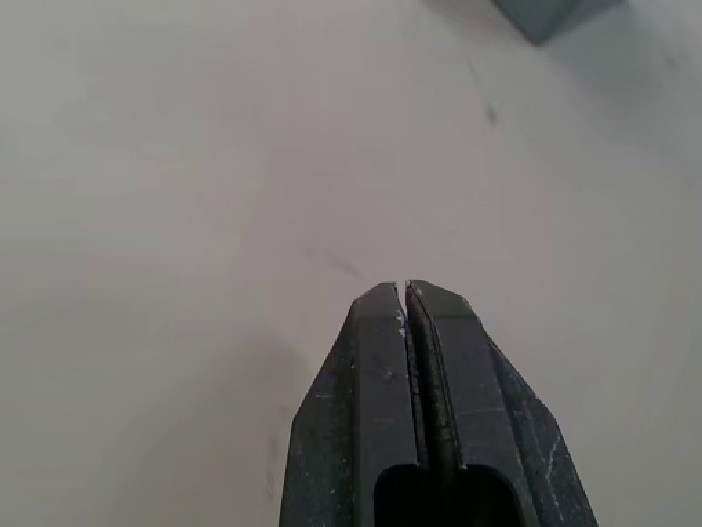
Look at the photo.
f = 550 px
**Question:** Is it the case that the surface at <430, 29> is closer to the camera than the surface at <397, 418>?
**Answer:** no

**Question:** How much extra depth does the surface at <526, 64> have over the surface at <316, 277>, in millimetres? A rough figure will do.
**Answer:** 67 mm

**Question:** Say how far the surface at <603, 8> is from the surface at <316, 277>. Answer in millimetres. A rough figure will do.
**Answer:** 176 mm

**Question:** Tell me how far into the scene the surface at <603, 8> sits, measured from the camera. Answer in millimetres. A rough figure will do.
**Answer:** 214 mm

**Question:** For the surface at <497, 37> and the surface at <301, 414>, which is farther from the camera?
**Answer:** the surface at <497, 37>

